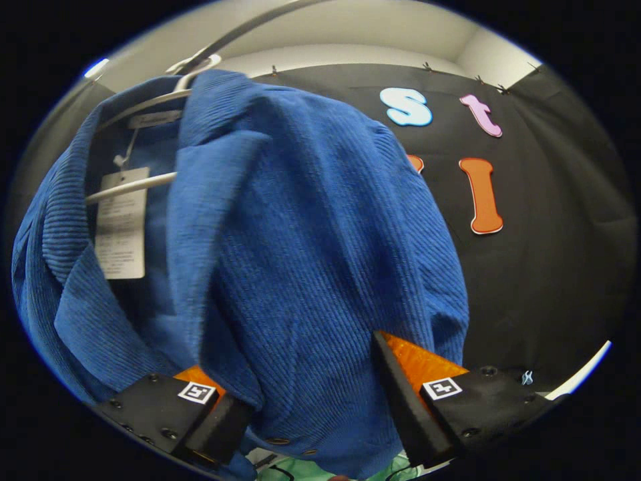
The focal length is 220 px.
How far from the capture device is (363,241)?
0.119 m

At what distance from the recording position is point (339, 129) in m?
0.125

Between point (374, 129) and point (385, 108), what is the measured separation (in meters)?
0.731

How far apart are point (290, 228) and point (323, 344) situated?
0.245 feet

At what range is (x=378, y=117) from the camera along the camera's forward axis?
2.163 ft

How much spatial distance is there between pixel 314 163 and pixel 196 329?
4.32 inches

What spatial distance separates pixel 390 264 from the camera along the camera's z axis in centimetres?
11.6

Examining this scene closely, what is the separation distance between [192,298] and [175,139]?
6.08 inches

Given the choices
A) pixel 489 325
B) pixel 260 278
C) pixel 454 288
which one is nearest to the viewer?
pixel 260 278

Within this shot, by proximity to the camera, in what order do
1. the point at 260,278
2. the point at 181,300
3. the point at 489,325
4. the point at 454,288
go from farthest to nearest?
the point at 489,325 → the point at 454,288 → the point at 260,278 → the point at 181,300

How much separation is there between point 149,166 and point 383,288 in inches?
7.88

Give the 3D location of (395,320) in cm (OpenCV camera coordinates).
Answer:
(4.5, 5.3, 11.4)

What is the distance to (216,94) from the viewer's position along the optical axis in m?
0.094

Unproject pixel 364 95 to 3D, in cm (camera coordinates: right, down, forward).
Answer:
(18.2, -66.5, 66.8)

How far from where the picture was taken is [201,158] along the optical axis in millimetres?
88

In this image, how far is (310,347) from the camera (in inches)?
4.09

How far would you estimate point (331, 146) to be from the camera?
12.3 cm

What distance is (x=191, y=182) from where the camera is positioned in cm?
8.4

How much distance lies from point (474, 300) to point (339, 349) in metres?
0.764

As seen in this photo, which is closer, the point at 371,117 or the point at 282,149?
the point at 282,149

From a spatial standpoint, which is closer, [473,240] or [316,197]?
[316,197]

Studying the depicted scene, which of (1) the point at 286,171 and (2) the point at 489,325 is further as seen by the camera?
(2) the point at 489,325

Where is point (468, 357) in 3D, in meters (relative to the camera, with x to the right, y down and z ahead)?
(0.605, 0.533, 0.586)
